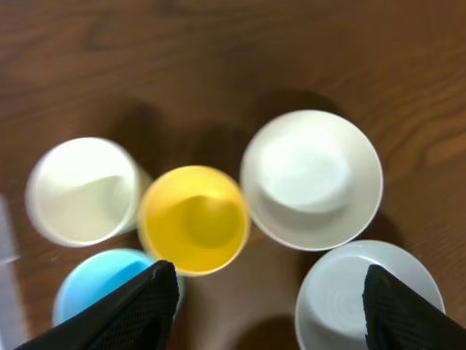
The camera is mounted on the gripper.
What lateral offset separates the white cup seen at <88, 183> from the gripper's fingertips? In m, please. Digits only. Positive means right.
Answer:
-0.154
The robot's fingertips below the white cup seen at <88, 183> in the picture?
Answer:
yes
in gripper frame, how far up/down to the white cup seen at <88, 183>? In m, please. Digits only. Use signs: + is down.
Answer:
0.048
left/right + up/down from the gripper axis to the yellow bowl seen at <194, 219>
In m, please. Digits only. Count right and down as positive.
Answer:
-0.069, 0.092
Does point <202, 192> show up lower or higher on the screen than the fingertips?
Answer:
higher
